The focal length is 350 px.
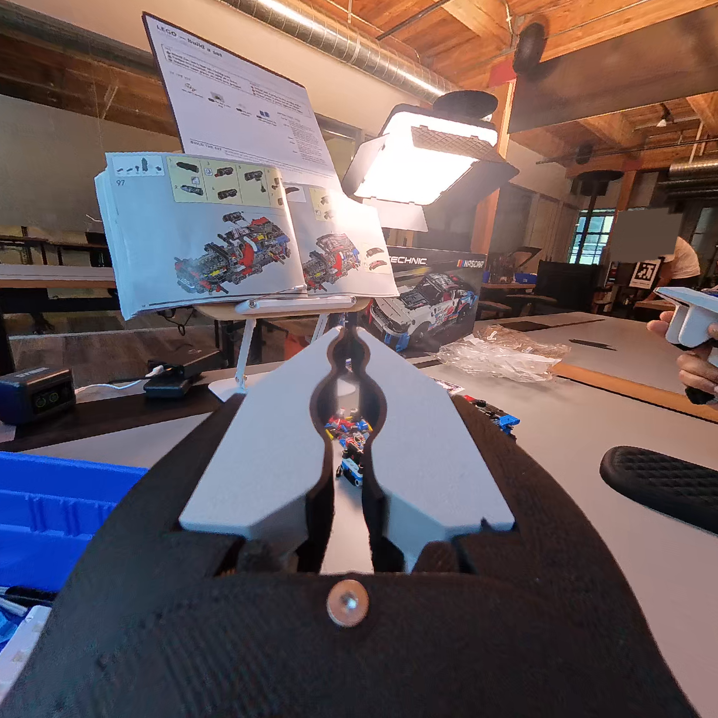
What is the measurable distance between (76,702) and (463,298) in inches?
37.45

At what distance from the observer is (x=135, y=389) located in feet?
1.871

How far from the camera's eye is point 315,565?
0.915ft

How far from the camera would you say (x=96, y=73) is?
2.853 meters

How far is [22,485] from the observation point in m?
0.221

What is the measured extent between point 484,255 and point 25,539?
0.962 metres

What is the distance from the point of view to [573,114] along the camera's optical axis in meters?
3.792

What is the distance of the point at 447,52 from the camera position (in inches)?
176.02

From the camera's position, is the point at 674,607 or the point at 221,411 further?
the point at 674,607

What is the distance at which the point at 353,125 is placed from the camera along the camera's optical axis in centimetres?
419.0

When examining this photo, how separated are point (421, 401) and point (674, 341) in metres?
0.509

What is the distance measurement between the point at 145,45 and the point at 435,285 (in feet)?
12.119

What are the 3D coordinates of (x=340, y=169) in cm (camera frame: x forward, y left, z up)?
(430.7, 23.6, 231.1)

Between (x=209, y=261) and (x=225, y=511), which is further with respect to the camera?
(x=209, y=261)

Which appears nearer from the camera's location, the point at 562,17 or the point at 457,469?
the point at 457,469

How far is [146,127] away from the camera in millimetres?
3131

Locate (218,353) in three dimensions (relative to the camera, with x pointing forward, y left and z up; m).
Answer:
(0.651, 0.264, 0.009)

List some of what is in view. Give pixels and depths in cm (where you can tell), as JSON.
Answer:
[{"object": "bench", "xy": [639, 588]}, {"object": "dark power pack", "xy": [33, 393], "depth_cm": 43.6}]
